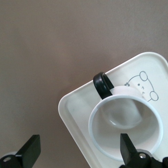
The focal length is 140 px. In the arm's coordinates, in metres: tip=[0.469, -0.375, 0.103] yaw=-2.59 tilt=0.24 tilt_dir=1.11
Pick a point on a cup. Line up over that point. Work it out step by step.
Cup: at (125, 122)
Spot straight below the gripper: (95, 105)
Gap right in the image ≈ 0.057 m
Gap up in the image ≈ -0.031 m
Image right, in the arm's axes = (cos(yaw), sin(yaw)) = (cos(-2.59), sin(-2.59)) = (-0.852, -0.524)
Image up, in the arm's axes = (-sin(yaw), cos(yaw)) = (0.524, -0.852)
Move = gap right * image right + gap up * image up = 0.057 * (-0.852, -0.524) + (-0.031) * (0.524, -0.852) = (-0.065, -0.003) m
Goal = tip + move = (0.469, -0.375) + (-0.065, -0.003) = (0.404, -0.378) m
Length of the move = sqrt((-0.065)^2 + (-0.003)^2) = 0.065 m
Already lined up (within 0.02 m)? 0.065 >= 0.02, so no
